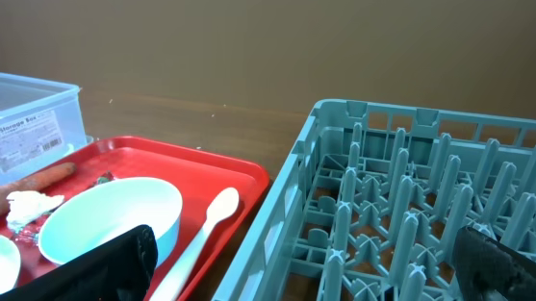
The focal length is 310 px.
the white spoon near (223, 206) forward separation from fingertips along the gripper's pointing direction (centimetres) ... 21.7
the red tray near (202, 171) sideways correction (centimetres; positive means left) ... 14.7
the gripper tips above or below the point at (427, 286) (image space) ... above
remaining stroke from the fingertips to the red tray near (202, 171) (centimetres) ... 30.3
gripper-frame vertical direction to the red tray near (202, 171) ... down
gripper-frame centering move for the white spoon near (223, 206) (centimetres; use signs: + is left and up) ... (9.5, -16.2)
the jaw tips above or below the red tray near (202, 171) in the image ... below
